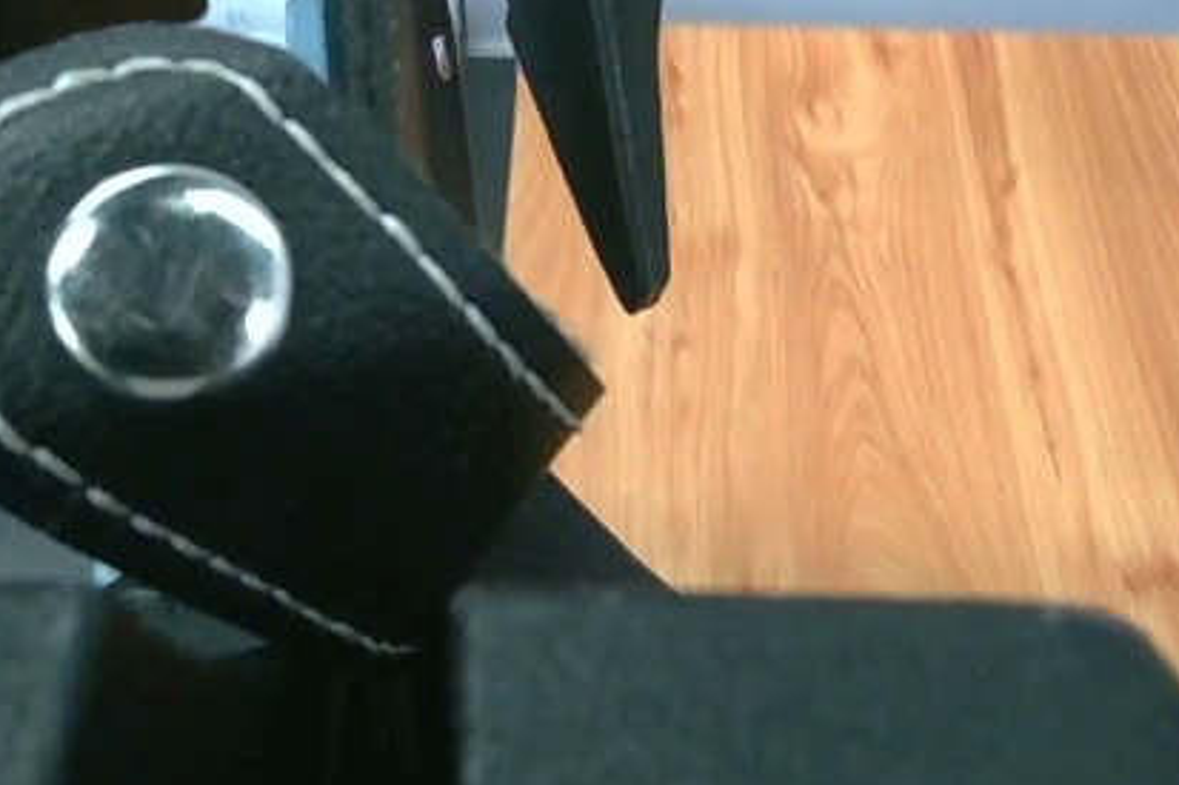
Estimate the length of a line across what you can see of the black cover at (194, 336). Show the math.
Physical span ≈ 2.3 cm
Opposite edges: (57, 535), (352, 108)
Apparent span = √((352 − 57)² + (535 − 108)²) = 519 px
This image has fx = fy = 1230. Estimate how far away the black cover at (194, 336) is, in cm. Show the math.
Distance = focal length × physical span ÷ apparent span = 1230 × 2.3 ÷ 519 = 5.5 cm
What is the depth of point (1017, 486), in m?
0.530
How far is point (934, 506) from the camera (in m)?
0.527
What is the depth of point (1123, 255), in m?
0.599
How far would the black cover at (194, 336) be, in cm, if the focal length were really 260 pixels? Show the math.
Distance = focal length × physical span ÷ apparent span = 260 × 2.3 ÷ 519 = 1.2 cm
